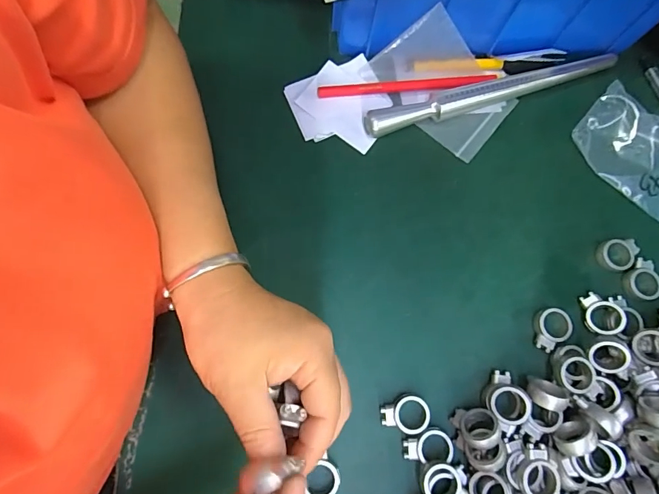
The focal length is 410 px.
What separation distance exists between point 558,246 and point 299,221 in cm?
21.3

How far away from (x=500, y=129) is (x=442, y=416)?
24.1cm

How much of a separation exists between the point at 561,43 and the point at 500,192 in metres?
0.143

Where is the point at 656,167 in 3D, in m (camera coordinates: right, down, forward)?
(0.274, -0.067, 0.339)

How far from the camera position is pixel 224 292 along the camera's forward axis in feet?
0.688

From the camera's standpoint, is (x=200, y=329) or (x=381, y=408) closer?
(x=200, y=329)

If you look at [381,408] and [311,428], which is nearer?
[311,428]

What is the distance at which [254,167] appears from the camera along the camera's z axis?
1.133 ft

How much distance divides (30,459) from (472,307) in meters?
0.280

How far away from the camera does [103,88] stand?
0.212 m

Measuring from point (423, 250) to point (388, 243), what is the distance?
0.092ft

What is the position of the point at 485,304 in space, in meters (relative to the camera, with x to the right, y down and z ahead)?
(0.122, 0.045, 0.317)

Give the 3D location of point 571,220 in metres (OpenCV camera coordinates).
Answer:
(0.202, -0.023, 0.339)

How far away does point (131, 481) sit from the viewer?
27.2 centimetres

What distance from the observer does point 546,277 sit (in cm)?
32.5

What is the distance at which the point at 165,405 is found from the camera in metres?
0.288

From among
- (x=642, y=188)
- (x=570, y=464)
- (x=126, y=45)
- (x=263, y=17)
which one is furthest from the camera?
(x=263, y=17)

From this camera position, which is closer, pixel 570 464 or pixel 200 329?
pixel 200 329

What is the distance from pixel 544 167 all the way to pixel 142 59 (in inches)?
12.51

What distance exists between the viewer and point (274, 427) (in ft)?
0.664

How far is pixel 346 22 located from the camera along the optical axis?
0.362 m

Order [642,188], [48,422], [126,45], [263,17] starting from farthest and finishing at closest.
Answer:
[263,17]
[642,188]
[126,45]
[48,422]

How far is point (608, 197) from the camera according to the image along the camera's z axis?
345mm
